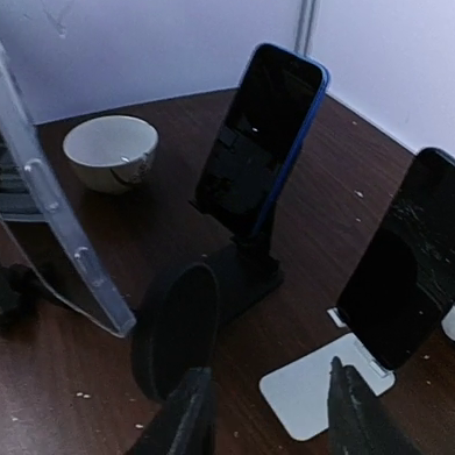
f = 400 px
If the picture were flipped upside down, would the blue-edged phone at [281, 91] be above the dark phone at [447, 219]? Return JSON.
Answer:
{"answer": "no"}
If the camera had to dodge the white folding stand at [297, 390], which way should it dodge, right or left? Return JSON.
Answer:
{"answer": "left"}
